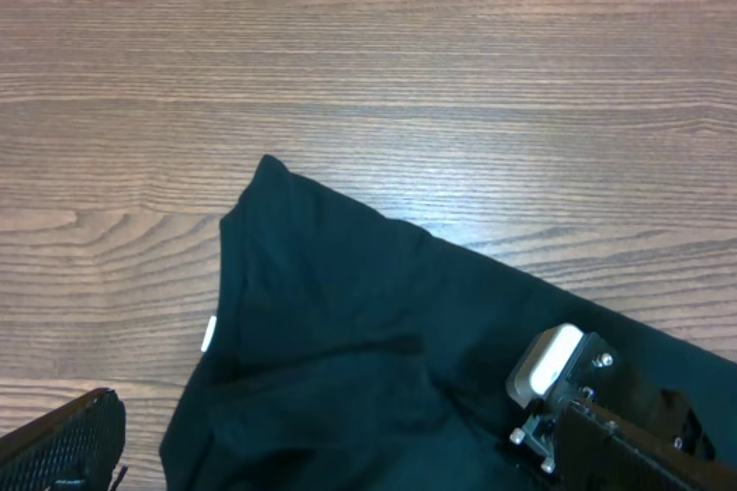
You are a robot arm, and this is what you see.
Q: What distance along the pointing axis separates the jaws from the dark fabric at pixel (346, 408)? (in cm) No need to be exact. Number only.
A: 17
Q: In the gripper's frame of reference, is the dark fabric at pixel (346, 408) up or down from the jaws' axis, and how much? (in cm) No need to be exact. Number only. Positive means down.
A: 16
